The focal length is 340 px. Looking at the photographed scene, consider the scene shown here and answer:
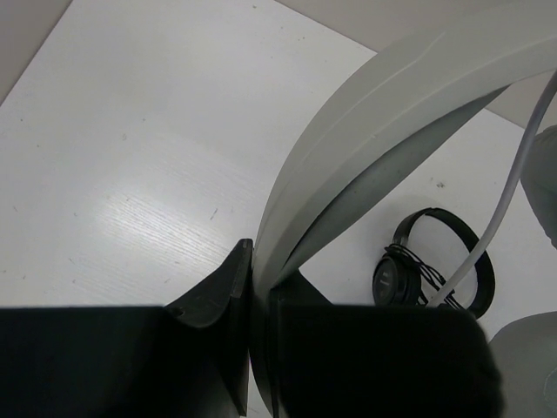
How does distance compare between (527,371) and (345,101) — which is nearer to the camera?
(345,101)

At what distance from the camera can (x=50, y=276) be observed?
1.348 ft

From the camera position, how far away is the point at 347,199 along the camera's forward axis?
0.297ft

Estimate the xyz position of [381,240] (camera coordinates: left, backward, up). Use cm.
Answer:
(-14.0, -46.5, -3.9)

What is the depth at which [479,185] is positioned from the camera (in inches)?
19.47

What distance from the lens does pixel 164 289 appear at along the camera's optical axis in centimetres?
42.4

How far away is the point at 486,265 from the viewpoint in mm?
456

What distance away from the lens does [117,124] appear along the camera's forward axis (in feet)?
1.465

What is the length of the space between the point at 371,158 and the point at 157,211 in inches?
15.65

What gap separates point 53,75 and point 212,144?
0.227 m

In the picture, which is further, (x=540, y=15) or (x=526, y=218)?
(x=526, y=218)

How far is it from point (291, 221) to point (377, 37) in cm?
48.2

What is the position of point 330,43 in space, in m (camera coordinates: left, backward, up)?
(-0.076, -0.500, 0.247)

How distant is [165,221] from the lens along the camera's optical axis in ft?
1.430

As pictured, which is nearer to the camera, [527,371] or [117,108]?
[527,371]

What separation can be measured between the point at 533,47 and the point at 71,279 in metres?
0.474

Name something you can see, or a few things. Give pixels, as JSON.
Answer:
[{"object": "grey ear cup", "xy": [546, 187]}, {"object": "band", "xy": [261, 283]}]

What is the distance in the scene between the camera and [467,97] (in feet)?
0.244
